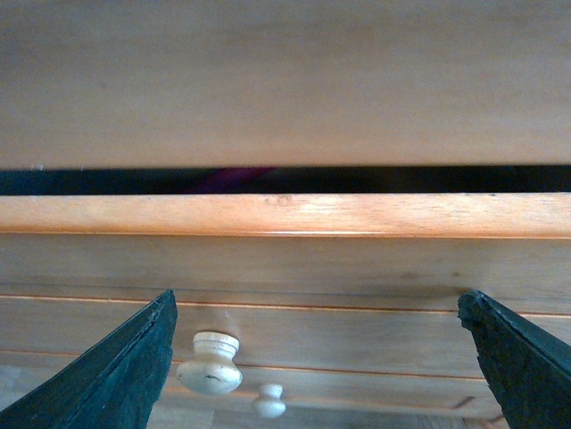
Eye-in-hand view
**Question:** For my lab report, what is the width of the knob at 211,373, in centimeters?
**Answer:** That'd be about 1.7 centimeters.

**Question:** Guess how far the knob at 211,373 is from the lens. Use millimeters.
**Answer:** It's roughly 117 millimeters from the lens.

